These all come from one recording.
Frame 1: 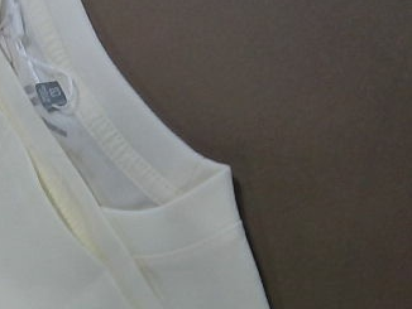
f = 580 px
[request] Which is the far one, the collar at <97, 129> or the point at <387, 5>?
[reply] collar at <97, 129>
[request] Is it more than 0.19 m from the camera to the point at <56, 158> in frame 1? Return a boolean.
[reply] true
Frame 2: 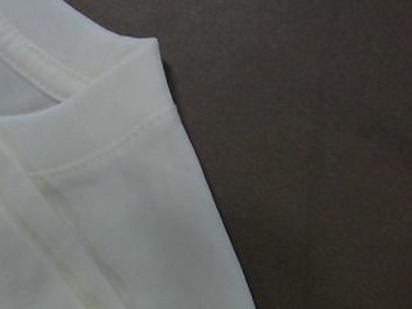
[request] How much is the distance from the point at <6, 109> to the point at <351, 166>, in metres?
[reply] 0.109
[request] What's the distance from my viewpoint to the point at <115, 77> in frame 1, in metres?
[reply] 0.262
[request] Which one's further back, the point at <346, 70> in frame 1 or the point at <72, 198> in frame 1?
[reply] point at <72, 198> in frame 1
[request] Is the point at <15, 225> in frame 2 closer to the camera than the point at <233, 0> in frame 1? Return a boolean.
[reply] true
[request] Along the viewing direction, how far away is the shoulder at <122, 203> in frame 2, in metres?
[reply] 0.175
